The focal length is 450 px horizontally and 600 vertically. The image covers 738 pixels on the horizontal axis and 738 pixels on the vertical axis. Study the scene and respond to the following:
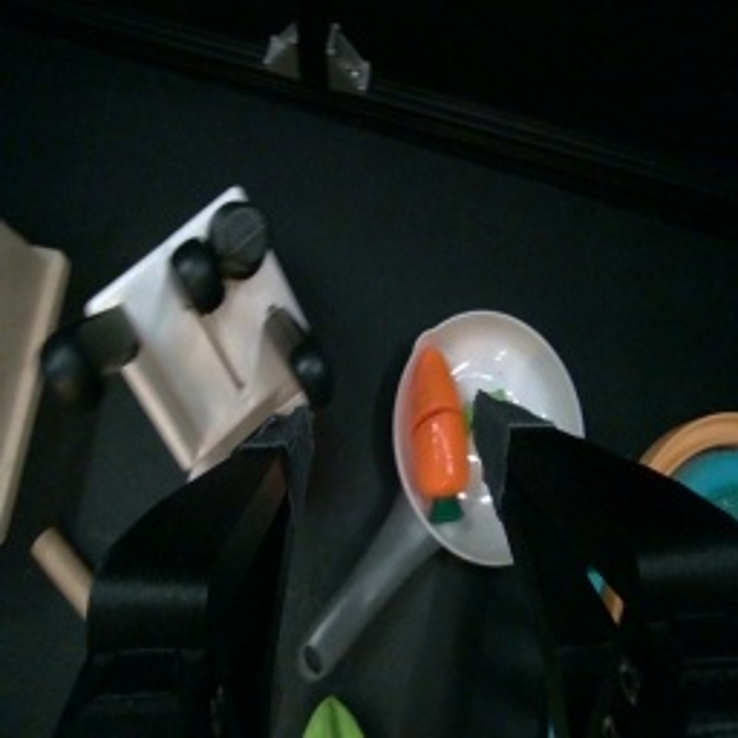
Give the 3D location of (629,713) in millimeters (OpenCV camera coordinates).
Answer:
(43, 43, 75)

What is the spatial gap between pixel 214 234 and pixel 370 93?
8.02 inches

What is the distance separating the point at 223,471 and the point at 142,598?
0.111 feet

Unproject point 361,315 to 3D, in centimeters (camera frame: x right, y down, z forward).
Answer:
(-0.6, -2.5, 29.3)

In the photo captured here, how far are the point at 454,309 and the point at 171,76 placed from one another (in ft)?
0.792

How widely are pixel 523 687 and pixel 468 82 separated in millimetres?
293

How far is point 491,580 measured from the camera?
266 mm

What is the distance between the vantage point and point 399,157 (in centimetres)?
32.1

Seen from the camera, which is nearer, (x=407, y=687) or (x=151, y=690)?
(x=151, y=690)

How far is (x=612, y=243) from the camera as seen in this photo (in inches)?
12.35

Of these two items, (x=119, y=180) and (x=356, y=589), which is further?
(x=119, y=180)

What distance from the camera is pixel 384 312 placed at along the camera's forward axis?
0.967 ft

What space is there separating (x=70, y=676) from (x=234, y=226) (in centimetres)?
21.8

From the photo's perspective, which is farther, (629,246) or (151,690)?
(629,246)

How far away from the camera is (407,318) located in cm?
29.4

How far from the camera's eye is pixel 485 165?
1.066 feet

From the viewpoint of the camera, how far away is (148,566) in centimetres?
7.1

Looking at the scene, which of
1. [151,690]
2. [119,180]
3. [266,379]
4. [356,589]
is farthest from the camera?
[119,180]

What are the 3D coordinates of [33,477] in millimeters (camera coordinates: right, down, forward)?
(-200, 49, 264)

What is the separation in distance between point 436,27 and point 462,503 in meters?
0.226

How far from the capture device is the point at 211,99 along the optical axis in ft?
1.066

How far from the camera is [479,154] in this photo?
0.324 meters

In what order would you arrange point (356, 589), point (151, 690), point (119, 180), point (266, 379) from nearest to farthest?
point (151, 690), point (266, 379), point (356, 589), point (119, 180)
